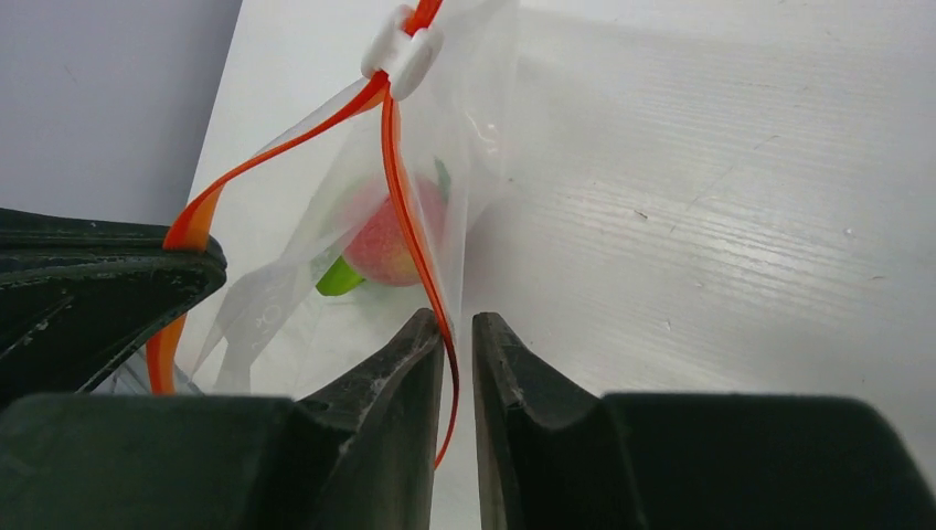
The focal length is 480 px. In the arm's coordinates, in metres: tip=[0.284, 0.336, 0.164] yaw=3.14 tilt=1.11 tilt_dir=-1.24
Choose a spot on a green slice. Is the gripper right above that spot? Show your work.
Green slice: at (339, 281)
Spot straight below the gripper: (606, 325)
Gap right in the picture: about -0.176 m
Gap up in the picture: about 0.031 m
Picture right, in the arm's axes = (cos(yaw), sin(yaw)) = (cos(3.14), sin(3.14)) = (-1.000, 0.002)
Picture up, in the arm's axes = (-sin(yaw), cos(yaw)) = (-0.002, -1.000)
Move = gap right * picture right + gap up * picture up = -0.176 * (-1.000, 0.002) + 0.031 * (-0.002, -1.000) = (0.176, -0.031) m
Goal = tip + move = (0.284, 0.336) + (0.176, -0.031) = (0.460, 0.305) m
Distance to move = sqrt(0.176^2 + (-0.031)^2) = 0.179 m
Lined up (within 0.02 m)? 0.179 >= 0.02, so no
